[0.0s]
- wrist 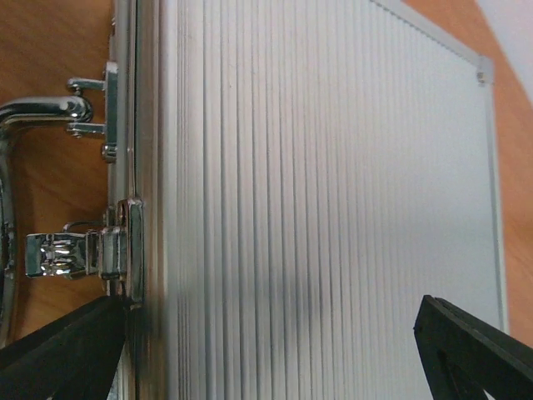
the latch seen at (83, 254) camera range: 9.8 centimetres.
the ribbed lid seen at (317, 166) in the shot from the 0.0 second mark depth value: 15.3 centimetres.
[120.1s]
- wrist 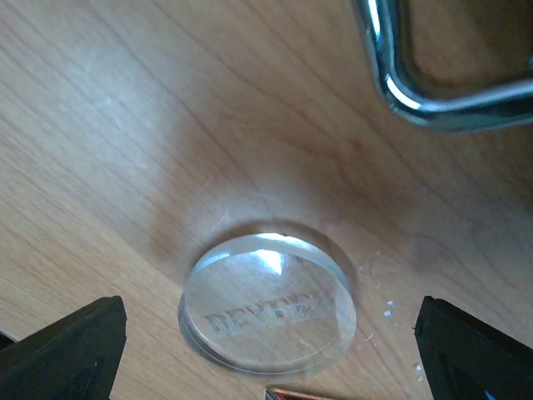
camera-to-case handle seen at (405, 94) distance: 7.9 centimetres.
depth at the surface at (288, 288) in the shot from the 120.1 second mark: 11.6 centimetres.
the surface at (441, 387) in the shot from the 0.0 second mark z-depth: 8.2 centimetres.
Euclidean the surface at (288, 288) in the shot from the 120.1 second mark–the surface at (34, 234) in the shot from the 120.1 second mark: 9.0 centimetres.
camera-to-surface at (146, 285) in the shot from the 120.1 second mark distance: 11.9 centimetres.
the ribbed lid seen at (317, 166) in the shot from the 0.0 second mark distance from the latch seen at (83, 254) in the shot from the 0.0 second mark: 10.1 centimetres.
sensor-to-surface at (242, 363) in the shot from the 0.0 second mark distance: 11.5 centimetres.
